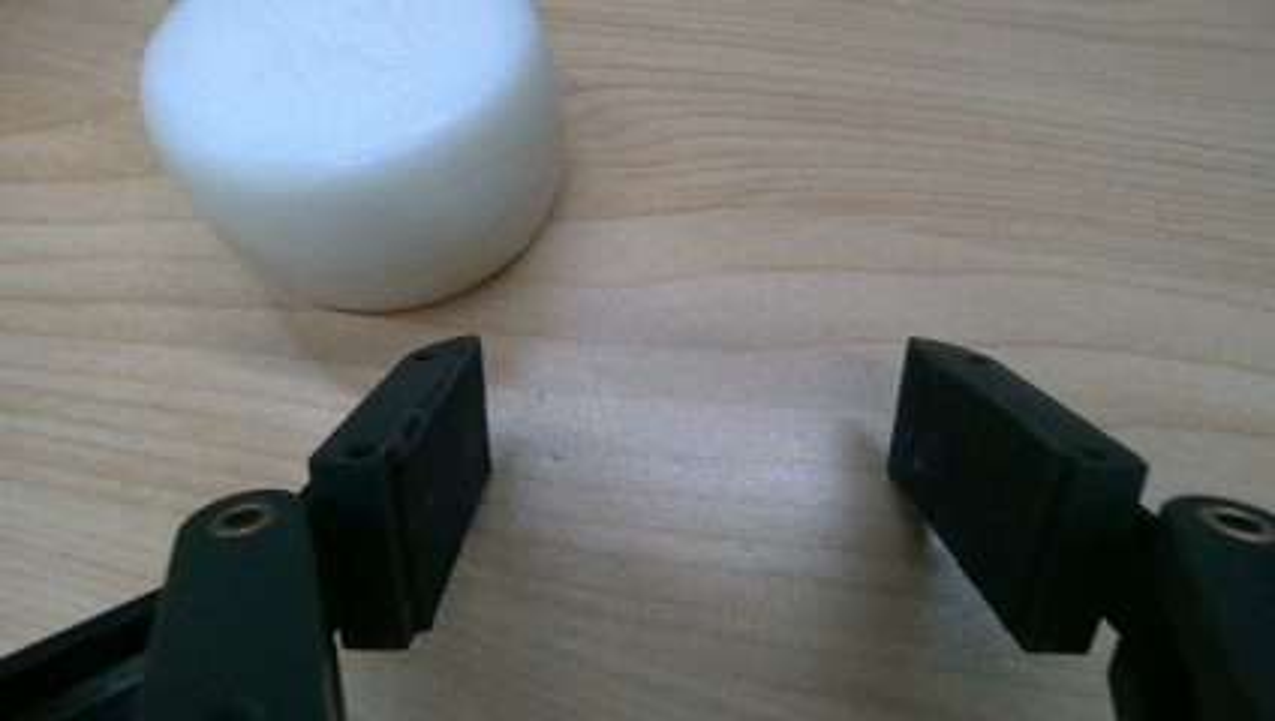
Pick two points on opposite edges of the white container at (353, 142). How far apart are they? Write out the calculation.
Actual size ~ 6.1 cm
Opposite edges: (160, 156), (563, 156)
Size in pixels = 563 - 160 = 403 px
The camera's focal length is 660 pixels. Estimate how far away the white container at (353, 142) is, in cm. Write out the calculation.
Distance = focal length * actual size / size in pixels = 660 * 6.1 / 403 = 10.0 cm
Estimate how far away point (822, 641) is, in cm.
9.4
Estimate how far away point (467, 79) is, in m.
0.096
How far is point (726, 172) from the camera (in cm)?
13.6
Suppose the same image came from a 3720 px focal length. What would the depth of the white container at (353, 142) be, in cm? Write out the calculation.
Distance = focal length * actual size / size in pixels = 3720 * 6.1 / 403 = 56.3 cm
